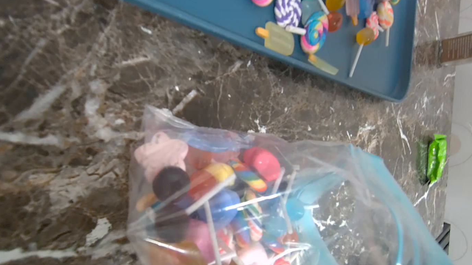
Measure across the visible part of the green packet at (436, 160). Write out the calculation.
True span ≈ 7.8 cm
Opposite edges: (435, 181), (439, 134)
Apparent span = sqrt((439 - 435)^2 + (181 - 134)^2) = 47 px
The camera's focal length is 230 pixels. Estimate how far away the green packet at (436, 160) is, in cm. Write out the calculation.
Distance = focal length * true span / apparent span = 230 * 7.8 / 47 = 38.2 cm
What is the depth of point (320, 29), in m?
0.168
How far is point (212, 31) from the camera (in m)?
0.116
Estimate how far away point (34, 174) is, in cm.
9.0
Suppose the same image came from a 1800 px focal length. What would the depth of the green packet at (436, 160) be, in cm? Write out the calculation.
Distance = focal length * true span / apparent span = 1800 * 7.8 / 47 = 298.7 cm
